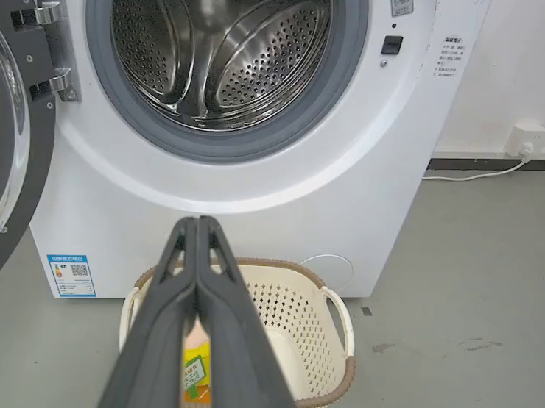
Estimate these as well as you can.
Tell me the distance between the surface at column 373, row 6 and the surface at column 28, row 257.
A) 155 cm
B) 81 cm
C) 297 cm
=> B) 81 cm
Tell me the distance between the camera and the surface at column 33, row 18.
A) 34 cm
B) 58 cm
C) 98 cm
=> A) 34 cm
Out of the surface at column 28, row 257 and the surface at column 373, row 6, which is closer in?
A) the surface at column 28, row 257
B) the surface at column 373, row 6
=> B) the surface at column 373, row 6
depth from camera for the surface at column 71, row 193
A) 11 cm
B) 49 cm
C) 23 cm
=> B) 49 cm
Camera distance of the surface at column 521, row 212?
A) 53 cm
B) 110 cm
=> B) 110 cm
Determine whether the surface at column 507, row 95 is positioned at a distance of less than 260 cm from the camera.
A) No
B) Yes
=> B) Yes
